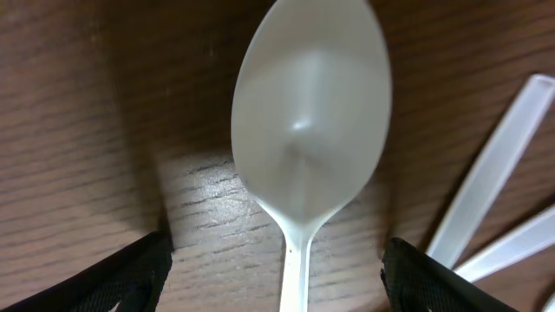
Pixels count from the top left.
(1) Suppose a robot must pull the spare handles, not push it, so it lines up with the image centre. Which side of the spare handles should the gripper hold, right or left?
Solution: Left.
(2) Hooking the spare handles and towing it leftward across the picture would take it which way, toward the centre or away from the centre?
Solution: Toward the centre.
